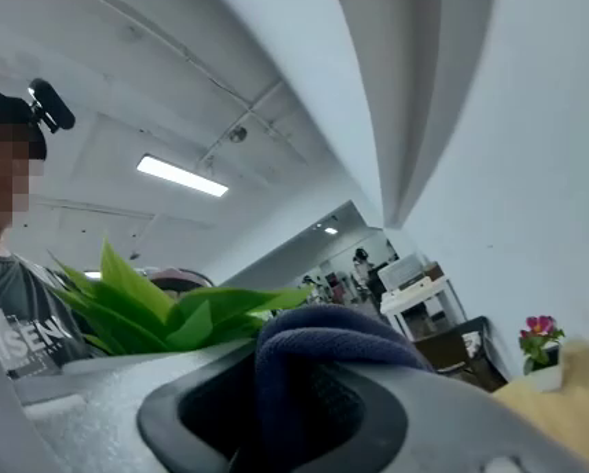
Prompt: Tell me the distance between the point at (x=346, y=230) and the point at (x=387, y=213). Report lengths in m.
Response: 3.049 metres.

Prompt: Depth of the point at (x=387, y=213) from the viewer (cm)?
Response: 177.3 centimetres.

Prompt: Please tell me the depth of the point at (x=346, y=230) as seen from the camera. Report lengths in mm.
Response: 4797 millimetres.

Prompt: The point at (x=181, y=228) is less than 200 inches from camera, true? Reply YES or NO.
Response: YES.

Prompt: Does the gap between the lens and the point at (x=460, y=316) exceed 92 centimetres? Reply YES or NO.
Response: YES.

